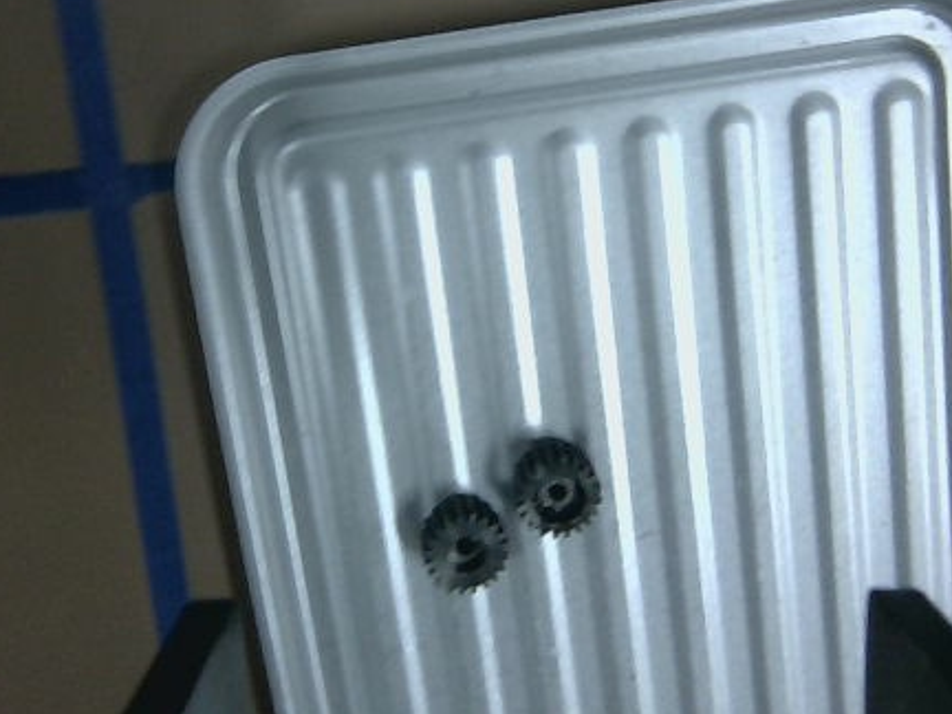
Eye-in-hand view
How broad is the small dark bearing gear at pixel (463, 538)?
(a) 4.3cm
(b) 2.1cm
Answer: b
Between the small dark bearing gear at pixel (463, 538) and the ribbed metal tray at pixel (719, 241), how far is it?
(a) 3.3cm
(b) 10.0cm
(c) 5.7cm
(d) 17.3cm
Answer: b
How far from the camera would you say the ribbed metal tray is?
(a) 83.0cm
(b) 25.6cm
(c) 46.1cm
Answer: b
